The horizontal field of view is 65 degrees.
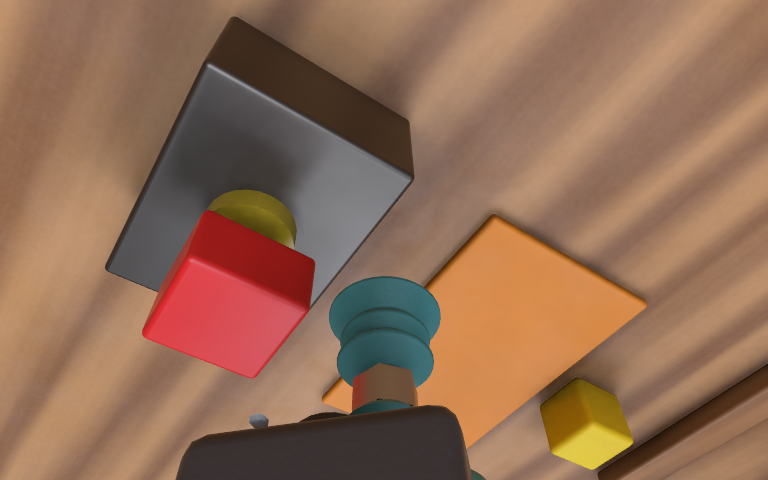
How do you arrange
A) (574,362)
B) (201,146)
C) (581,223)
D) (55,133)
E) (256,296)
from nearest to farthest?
(256,296), (201,146), (55,133), (581,223), (574,362)

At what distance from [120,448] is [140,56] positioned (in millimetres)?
237

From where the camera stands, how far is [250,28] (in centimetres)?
19.2

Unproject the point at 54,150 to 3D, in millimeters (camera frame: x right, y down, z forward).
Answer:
(-123, -33, 223)

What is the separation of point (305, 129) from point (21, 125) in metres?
0.12

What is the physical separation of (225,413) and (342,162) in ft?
0.64

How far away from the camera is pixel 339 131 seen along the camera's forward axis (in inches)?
6.98

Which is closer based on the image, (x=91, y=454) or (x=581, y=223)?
(x=581, y=223)

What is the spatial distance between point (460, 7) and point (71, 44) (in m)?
0.13

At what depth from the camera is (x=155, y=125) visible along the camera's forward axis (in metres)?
0.22

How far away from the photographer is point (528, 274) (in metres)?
0.26

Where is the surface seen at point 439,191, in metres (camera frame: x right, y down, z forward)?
(0.022, -0.019, 0.236)

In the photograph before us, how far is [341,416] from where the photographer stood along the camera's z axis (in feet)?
0.23

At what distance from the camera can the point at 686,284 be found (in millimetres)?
267

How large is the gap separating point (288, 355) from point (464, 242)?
0.349 ft

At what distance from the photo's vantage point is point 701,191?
9.32 inches

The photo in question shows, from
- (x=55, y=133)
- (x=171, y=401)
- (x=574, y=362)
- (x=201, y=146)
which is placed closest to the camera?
(x=201, y=146)

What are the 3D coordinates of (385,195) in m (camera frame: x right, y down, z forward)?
(0.000, -0.014, 0.189)

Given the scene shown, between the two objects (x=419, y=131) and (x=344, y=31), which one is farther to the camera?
(x=419, y=131)

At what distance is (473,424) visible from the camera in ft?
1.05

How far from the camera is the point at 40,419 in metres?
0.32

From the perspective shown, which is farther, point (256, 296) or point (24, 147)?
point (24, 147)

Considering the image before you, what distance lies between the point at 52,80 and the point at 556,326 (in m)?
0.23
